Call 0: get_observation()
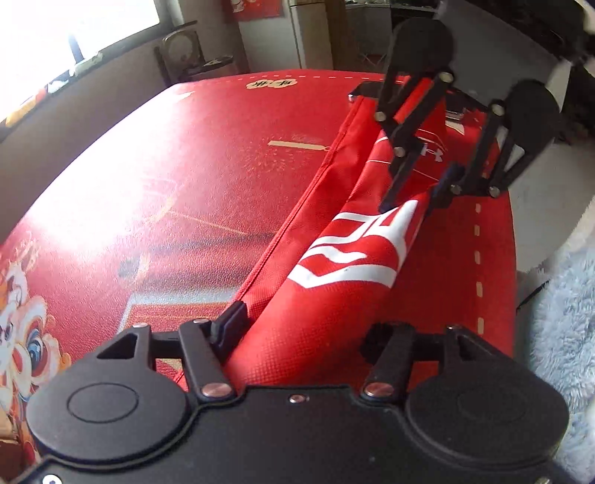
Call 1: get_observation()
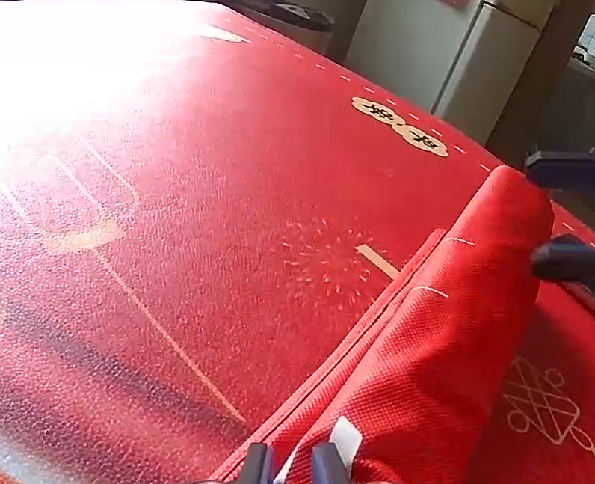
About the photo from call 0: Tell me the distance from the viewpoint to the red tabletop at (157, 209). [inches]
11 in from the camera.
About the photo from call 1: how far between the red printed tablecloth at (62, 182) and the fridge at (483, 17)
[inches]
Estimated: 66 in.
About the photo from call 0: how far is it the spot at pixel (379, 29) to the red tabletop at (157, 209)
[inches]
About 129 in.
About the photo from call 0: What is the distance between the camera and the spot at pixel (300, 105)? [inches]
It's 15 in away.
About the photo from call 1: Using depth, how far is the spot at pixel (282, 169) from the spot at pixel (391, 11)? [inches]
Roughly 67 in.
